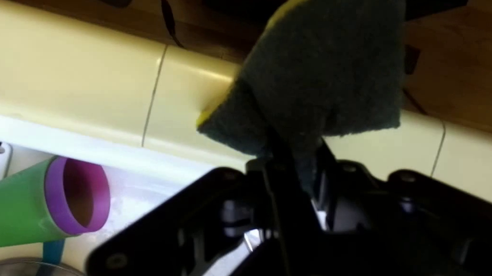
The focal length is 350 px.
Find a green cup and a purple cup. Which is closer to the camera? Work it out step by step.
Green cup: at (12, 207), depth ≈ 29.7 cm
Purple cup: at (98, 192), depth ≈ 35.3 cm
Compare the depths: 29.7 < 35.3
Closer: green cup
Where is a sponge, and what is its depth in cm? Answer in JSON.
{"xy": [332, 54], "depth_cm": 12.4}
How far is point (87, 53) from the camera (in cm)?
17.0
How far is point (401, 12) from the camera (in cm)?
11.6
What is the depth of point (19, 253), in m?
0.363
